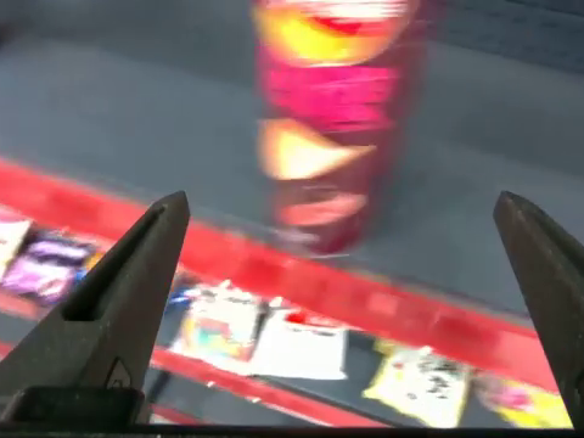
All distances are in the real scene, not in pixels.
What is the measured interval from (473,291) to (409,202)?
7.4cm

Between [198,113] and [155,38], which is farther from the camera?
[155,38]

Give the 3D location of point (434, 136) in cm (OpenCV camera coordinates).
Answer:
(11.8, -6.7, 32.4)

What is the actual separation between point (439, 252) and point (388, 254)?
34 mm

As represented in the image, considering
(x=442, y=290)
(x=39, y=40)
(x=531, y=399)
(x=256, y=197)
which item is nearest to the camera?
(x=442, y=290)

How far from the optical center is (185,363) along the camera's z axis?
0.603 metres

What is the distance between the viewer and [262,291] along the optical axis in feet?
0.815

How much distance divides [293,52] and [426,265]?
17.3 centimetres

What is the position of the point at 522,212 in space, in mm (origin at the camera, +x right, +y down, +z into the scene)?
(64, -2, 109)

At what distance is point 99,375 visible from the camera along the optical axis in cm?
7.3

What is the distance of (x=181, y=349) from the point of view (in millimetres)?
601

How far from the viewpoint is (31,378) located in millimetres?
67

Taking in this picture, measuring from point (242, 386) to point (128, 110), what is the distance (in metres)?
0.436

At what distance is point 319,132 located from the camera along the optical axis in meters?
0.133

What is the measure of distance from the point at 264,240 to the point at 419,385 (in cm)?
44.9

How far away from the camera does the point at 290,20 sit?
0.354 ft

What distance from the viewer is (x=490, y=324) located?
22.7 centimetres

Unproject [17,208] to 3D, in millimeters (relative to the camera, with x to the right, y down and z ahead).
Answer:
(-182, -7, 277)

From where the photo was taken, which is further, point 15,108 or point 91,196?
point 15,108

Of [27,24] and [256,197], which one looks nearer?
[256,197]

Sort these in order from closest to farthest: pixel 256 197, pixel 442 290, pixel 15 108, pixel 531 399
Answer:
pixel 442 290, pixel 256 197, pixel 15 108, pixel 531 399

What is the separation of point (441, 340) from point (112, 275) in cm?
19.5

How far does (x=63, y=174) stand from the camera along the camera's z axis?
0.275m
